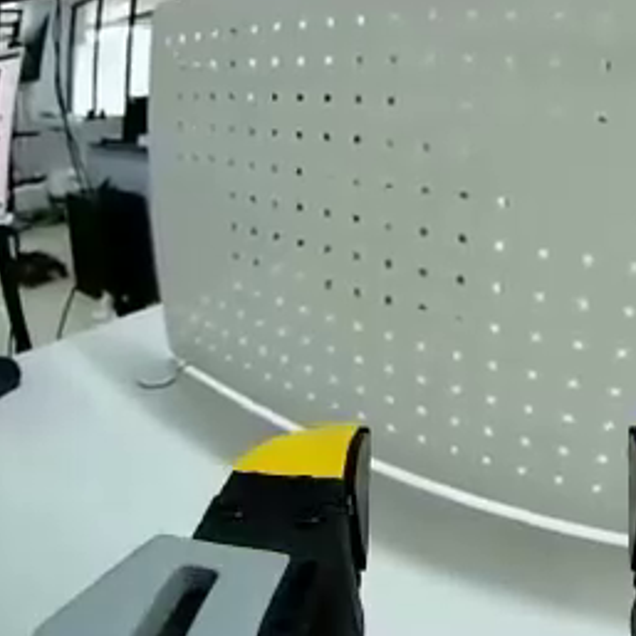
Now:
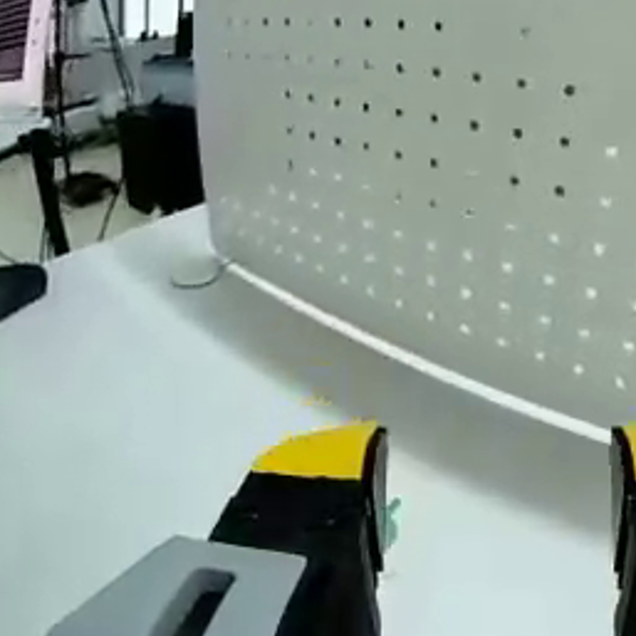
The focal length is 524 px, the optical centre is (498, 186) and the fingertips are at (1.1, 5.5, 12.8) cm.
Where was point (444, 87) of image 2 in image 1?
[374, 193]
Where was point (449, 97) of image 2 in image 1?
[378, 202]
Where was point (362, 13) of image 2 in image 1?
[300, 125]
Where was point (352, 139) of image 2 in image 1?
[294, 238]
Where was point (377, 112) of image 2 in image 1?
[317, 214]
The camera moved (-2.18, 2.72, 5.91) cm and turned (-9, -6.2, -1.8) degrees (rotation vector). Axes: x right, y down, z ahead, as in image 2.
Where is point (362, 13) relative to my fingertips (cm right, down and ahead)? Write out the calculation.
Same point in image 1: (300, 125)
Lens distortion: too large to triangulate
Depth by eye: about 29.4 cm
Right of the camera: about -8.1 cm
Down from the camera: about -10.4 cm
Offset = (right, down, depth) - fingertips = (-8.1, -10.4, 29.4) - (1.1, 5.5, 12.8) = (-9.2, -15.9, 16.6) cm
Between the fingers? no
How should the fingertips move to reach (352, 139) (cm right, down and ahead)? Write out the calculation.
Same point in image 1: (294, 238)
Lens distortion: too large to triangulate
Depth by eye: about 32.4 cm
Right of the camera: about -9.3 cm
Down from the camera: about -3.0 cm
Offset = (right, down, depth) - fingertips = (-9.3, -3.0, 32.4) - (1.1, 5.5, 12.8) = (-10.4, -8.5, 19.6) cm
Between the fingers? no
